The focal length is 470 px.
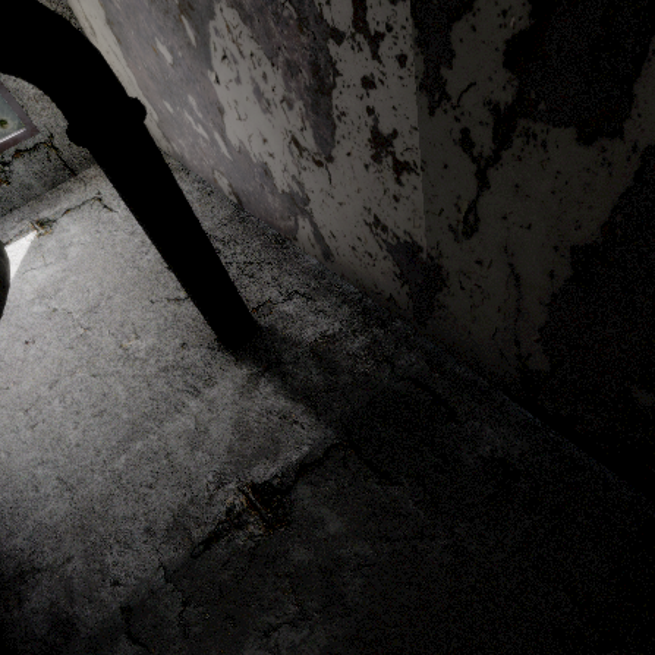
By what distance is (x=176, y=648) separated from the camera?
15.2ft

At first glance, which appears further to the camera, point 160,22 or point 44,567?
point 160,22

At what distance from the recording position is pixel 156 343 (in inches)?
292

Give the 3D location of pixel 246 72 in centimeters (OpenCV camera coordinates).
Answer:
(-89, -290, 584)

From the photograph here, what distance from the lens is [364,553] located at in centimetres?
476

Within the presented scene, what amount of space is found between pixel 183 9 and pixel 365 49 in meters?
3.30

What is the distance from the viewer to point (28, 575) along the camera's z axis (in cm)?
551

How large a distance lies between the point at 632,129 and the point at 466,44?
1.22 m

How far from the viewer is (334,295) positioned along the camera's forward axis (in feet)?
23.7

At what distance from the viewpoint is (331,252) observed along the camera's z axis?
7115 mm

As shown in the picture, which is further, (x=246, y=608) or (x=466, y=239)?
(x=246, y=608)

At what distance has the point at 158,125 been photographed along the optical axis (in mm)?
10141

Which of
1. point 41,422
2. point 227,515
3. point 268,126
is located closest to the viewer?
point 227,515

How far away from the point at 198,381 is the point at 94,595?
9.26 feet

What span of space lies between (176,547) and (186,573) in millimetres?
343

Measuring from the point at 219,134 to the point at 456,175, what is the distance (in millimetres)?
4977

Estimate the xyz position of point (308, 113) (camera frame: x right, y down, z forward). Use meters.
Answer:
(-0.17, -2.25, 5.29)

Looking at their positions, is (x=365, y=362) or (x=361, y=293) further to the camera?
(x=361, y=293)

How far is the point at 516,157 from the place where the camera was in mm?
3371

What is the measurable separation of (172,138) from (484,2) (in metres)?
8.28

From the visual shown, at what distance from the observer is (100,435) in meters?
6.56

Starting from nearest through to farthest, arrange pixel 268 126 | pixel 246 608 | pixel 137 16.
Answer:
1. pixel 246 608
2. pixel 268 126
3. pixel 137 16

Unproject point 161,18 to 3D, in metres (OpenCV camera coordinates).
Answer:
(-2.12, -4.01, 6.82)
